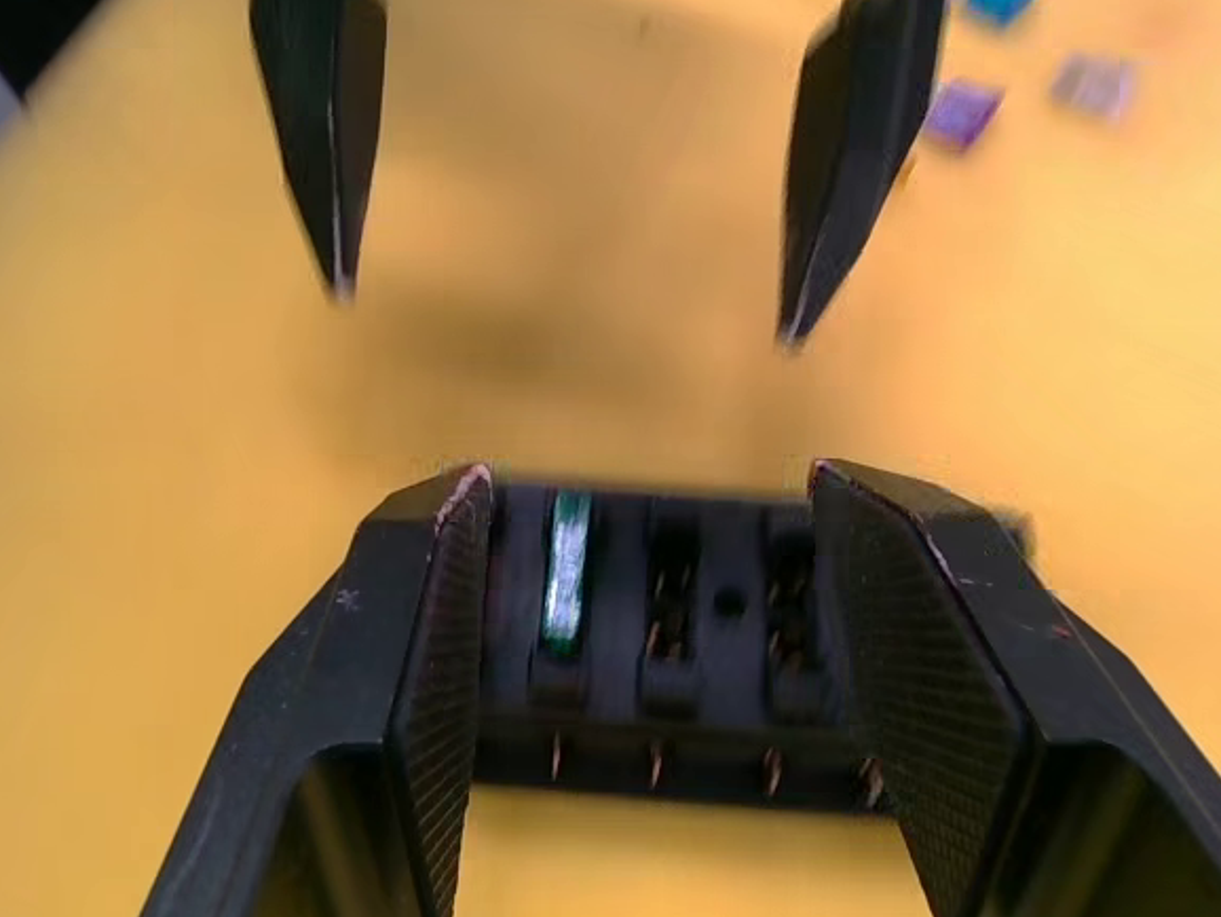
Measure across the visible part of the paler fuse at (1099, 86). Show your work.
True span ≈ 2.0 cm
Endpoints: (1056, 76), (1130, 94)
Span in pixels = √((1130 − 1056)² + (94 − 76)²) = 76 px
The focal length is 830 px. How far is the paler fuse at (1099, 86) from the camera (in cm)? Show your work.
Depth = focal length × true span ÷ span in pixels = 830 × 2.0 ÷ 76 = 21.8 cm
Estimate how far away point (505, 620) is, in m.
0.121
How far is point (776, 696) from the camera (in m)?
0.114
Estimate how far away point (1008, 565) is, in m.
0.069
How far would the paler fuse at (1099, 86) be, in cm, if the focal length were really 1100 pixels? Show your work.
Depth = focal length × true span ÷ span in pixels = 1100 × 2.0 ÷ 76 = 28.9 cm
